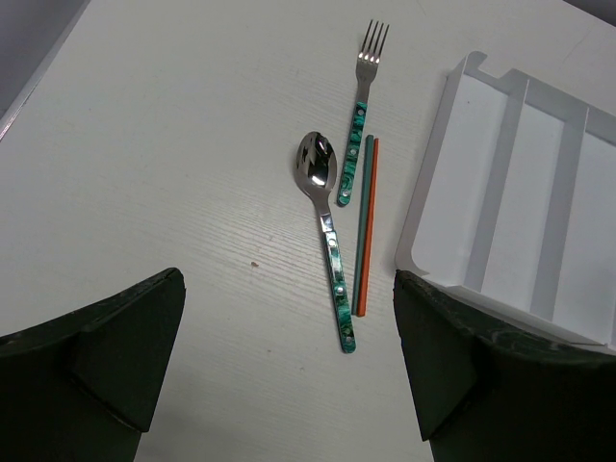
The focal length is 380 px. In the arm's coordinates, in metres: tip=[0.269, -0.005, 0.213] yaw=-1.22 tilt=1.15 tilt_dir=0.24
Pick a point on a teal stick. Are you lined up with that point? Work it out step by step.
Teal stick: pixel (369, 156)
Spot straight below the gripper: (244, 308)
Gap right in the picture ≈ 0.124 m
Gap up in the picture ≈ 0.159 m
Picture right, in the arm's axes = (cos(yaw), sin(yaw)) = (cos(-1.22), sin(-1.22)) = (0.344, -0.939)
Picture up, in the arm's axes = (-sin(yaw), cos(yaw)) = (0.939, 0.344)
Move = gap right × picture right + gap up × picture up = 0.124 × (0.344, -0.939) + 0.159 × (0.939, 0.344) = (0.192, -0.062) m
New position = tip + move = (0.269, -0.005) + (0.192, -0.062) = (0.461, -0.067) m
Length of the move = √(0.192² + (-0.062)²) = 0.202 m
Lined up (within 0.02 m)? 0.202 ≥ 0.02, so no
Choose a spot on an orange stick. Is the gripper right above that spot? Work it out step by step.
Orange stick: pixel (362, 302)
Spot straight below the gripper: (244, 308)
Gap right in the picture ≈ 0.111 m
Gap up in the picture ≈ 0.007 m
Picture right, in the arm's axes = (cos(yaw), sin(yaw)) = (cos(-1.22), sin(-1.22)) = (0.344, -0.939)
Picture up, in the arm's axes = (-sin(yaw), cos(yaw)) = (0.939, 0.344)
Move = gap right × picture right + gap up × picture up = 0.111 × (0.344, -0.939) + 0.007 × (0.939, 0.344) = (0.045, -0.102) m
New position = tip + move = (0.269, -0.005) + (0.045, -0.102) = (0.314, -0.107) m
Length of the move = √(0.045² + (-0.102)²) = 0.111 m
Lined up (within 0.02 m)? 0.111 ≥ 0.02, so no
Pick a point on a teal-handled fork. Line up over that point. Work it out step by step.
Teal-handled fork: pixel (369, 58)
Spot straight below the gripper: (244, 308)
Gap right in the picture ≈ 0.129 m
Gap up in the picture ≈ 0.281 m
Picture right, in the arm's axes = (cos(yaw), sin(yaw)) = (cos(-1.22), sin(-1.22)) = (0.344, -0.939)
Picture up, in the arm's axes = (-sin(yaw), cos(yaw)) = (0.939, 0.344)
Move = gap right × picture right + gap up × picture up = 0.129 × (0.344, -0.939) + 0.281 × (0.939, 0.344) = (0.308, -0.024) m
New position = tip + move = (0.269, -0.005) + (0.308, -0.024) = (0.577, -0.029) m
Length of the move = √(0.308² + (-0.024)²) = 0.309 m
Lined up before the move (within 0.02 m)? 0.309 ≥ 0.02, so no
